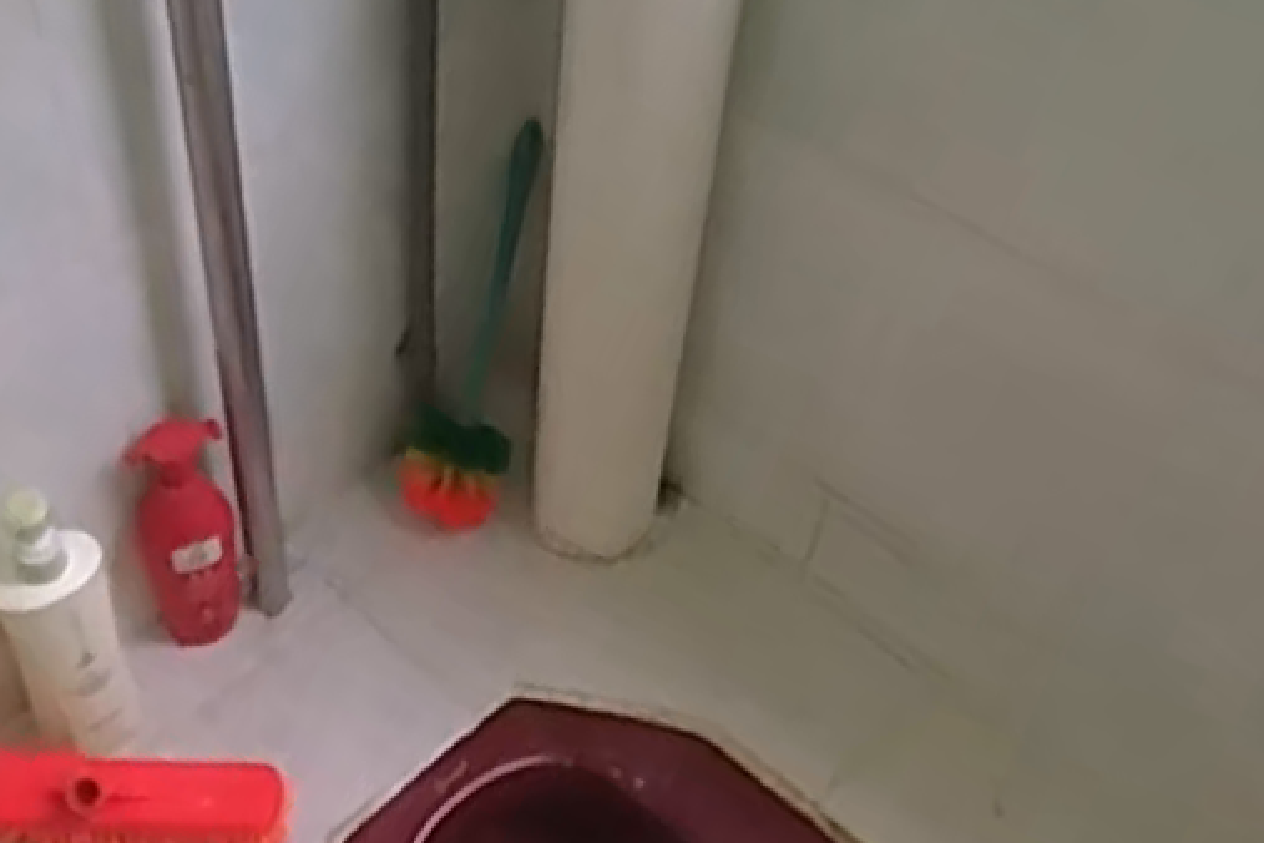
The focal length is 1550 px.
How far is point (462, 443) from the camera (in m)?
1.309
